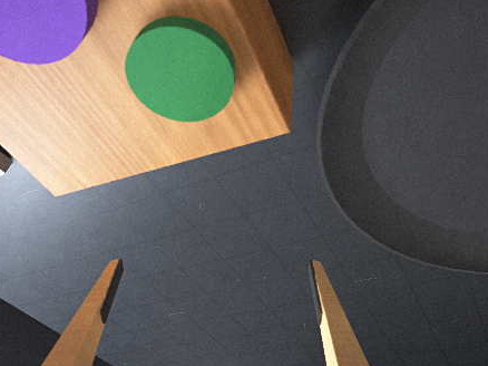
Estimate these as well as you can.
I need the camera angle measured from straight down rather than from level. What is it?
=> 47 deg
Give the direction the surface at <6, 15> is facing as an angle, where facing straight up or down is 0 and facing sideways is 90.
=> 0 deg
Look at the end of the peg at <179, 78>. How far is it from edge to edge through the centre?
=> 0.04 meters
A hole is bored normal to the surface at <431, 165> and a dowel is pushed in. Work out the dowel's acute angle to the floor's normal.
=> 0 deg
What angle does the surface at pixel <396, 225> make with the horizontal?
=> 26 deg
